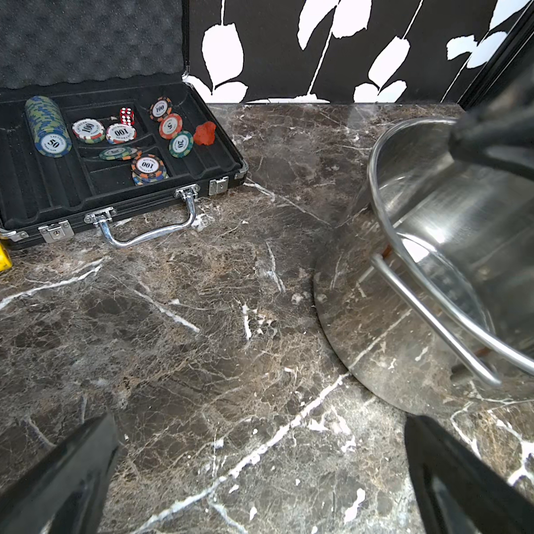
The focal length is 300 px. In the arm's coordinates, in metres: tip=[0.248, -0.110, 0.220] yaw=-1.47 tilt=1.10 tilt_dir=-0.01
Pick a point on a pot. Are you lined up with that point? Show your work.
Pot: pixel (481, 286)
Spot straight below the gripper: (211, 465)
Offset right in the picture ≈ 0.341 m
Offset up in the picture ≈ 0.189 m
Picture right, in the arm's axes = (cos(yaw), sin(yaw)) = (cos(-1.47), sin(-1.47)) = (0.101, -0.995)
Picture up, in the arm's axes = (-sin(yaw), cos(yaw)) = (0.995, 0.101)
Move = offset right × picture right + offset up × picture up = 0.341 × (0.101, -0.995) + 0.189 × (0.995, 0.101) = (0.222, -0.320) m
Target = tip + move = (0.248, -0.110) + (0.222, -0.320) = (0.470, -0.430) m
Length of the move = √(0.222² + (-0.320)²) = 0.389 m
Lined up (within 0.02 m)? 0.389 ≥ 0.02, so no
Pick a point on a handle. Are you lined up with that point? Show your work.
Handle: pixel (484, 373)
Spot straight below the gripper: (211, 465)
Offset right in the picture ≈ 0.136 m
Offset up in the picture ≈ 0.032 m
Picture right, in the arm's axes = (cos(yaw), sin(yaw)) = (cos(-1.47), sin(-1.47)) = (0.101, -0.995)
Picture up, in the arm's axes = (-sin(yaw), cos(yaw)) = (0.995, 0.101)
Move = offset right × picture right + offset up × picture up = 0.136 × (0.101, -0.995) + 0.032 × (0.995, 0.101) = (0.046, -0.132) m
Target = tip + move = (0.248, -0.110) + (0.046, -0.132) = (0.294, -0.242) m
Length of the move = √(0.046² + (-0.132)²) = 0.140 m
Lined up (within 0.02 m)? 0.140 ≥ 0.02, so no
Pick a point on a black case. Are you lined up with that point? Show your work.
Black case: pixel (50, 197)
Spot straight below the gripper: (211, 465)
Offset right in the picture ≈ -0.207 m
Offset up in the picture ≈ 0.242 m
Picture right, in the arm's axes = (cos(yaw), sin(yaw)) = (cos(-1.47), sin(-1.47)) = (0.101, -0.995)
Picture up, in the arm's axes = (-sin(yaw), cos(yaw)) = (0.995, 0.101)
Move = offset right × picture right + offset up × picture up = -0.207 × (0.101, -0.995) + 0.242 × (0.995, 0.101) = (0.220, 0.230) m
Target = tip + move = (0.248, -0.110) + (0.220, 0.230) = (0.468, 0.120) m
Length of the move = √(0.220² + 0.230²) = 0.318 m
Lined up (within 0.02 m)? 0.318 ≥ 0.02, so no
